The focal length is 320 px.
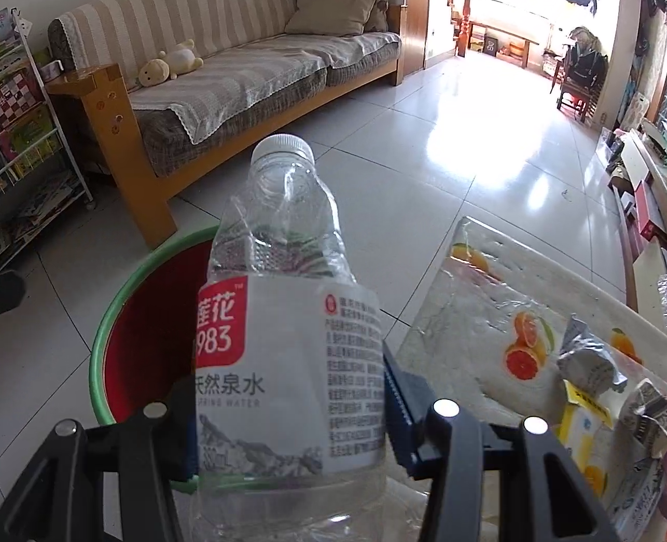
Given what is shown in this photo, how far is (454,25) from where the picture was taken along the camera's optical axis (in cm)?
246.3

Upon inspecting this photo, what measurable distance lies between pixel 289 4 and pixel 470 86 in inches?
57.91

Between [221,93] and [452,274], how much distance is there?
854 millimetres

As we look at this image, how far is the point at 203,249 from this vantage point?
29.5cm

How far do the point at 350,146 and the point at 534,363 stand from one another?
47.26 inches

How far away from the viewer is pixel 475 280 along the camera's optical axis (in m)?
0.303

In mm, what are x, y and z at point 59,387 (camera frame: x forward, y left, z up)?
(571, 719, -322)

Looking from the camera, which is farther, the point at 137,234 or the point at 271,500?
the point at 137,234

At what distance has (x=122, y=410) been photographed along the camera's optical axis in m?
0.197

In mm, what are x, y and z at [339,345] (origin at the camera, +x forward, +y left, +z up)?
(77, -2, -18)

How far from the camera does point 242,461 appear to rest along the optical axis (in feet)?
0.205

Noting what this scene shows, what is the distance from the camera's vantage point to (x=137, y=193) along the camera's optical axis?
2.434ft

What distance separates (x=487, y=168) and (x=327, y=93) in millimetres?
780

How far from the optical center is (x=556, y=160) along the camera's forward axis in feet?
4.538

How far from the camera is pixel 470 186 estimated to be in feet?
3.729

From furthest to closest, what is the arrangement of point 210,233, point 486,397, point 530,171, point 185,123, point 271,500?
point 530,171
point 185,123
point 210,233
point 486,397
point 271,500

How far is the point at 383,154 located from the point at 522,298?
3.526ft

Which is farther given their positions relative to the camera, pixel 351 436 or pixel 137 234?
pixel 137 234

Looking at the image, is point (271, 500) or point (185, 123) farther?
point (185, 123)

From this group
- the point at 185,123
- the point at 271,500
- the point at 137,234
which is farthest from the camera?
the point at 137,234

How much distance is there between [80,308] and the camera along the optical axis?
73.3 cm

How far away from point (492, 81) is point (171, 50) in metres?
2.603

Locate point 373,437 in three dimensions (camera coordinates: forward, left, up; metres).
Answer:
(0.079, -0.012, -0.045)
